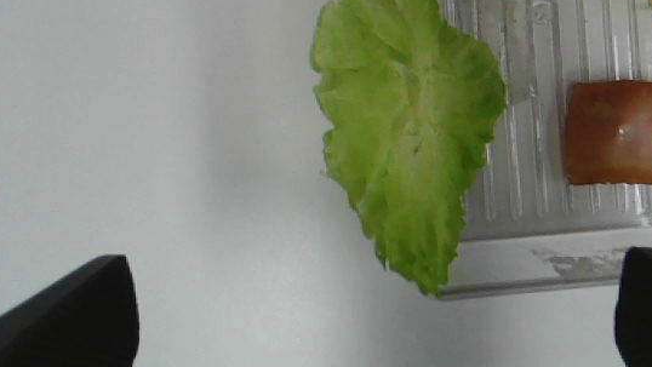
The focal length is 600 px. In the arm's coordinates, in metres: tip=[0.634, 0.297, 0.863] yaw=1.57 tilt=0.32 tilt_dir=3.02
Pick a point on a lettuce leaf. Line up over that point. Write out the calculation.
Lettuce leaf: pixel (410, 115)
Spot straight below the gripper: (367, 247)
Gap right in the picture ≈ 0.015 m
Gap up in the picture ≈ 0.036 m
Picture right, in the arm's axes = (cos(yaw), sin(yaw)) = (cos(1.57), sin(1.57)) = (0.001, 1.000)
Picture up, in the arm's axes = (-sin(yaw), cos(yaw)) = (-1.000, 0.001)
Move = gap right * picture right + gap up * picture up = 0.015 * (0.001, 1.000) + 0.036 * (-1.000, 0.001) = (-0.036, 0.015) m
Goal = tip + move = (0.634, 0.297) + (-0.036, 0.015) = (0.598, 0.312) m
Distance to move = sqrt((-0.036)^2 + 0.015^2) = 0.039 m
Lined up to begin with (within 0.02 m)? 0.039 >= 0.02, so no
